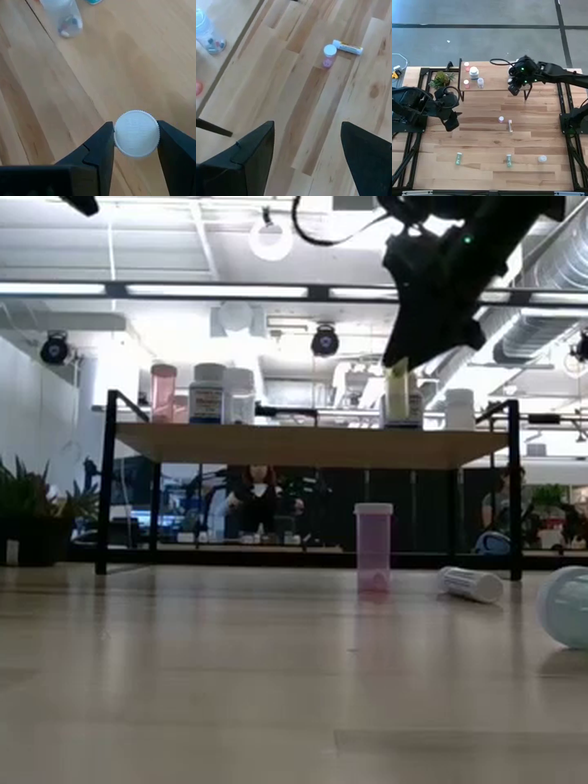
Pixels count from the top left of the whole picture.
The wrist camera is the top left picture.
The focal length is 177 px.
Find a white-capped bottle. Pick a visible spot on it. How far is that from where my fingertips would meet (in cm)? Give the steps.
Where the fingertips would meet: pixel (137, 128), depth ≈ 10.9 cm
White-capped bottle: pixel (136, 134), depth ≈ 9.7 cm
Forward = object depth − fingertip depth = 9.7 − 10.9 = -1.2 cm
Right of the fingertips ≈ -0.2 cm
Down from the fingertips ≈ 0.1 cm
Total distance = √(forward² + right² + down²) = √((-1.2)² + (-0.2)² + 0.1²) = 1.2 cm
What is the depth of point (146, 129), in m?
0.098
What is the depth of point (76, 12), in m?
0.205
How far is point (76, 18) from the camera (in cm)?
20.7
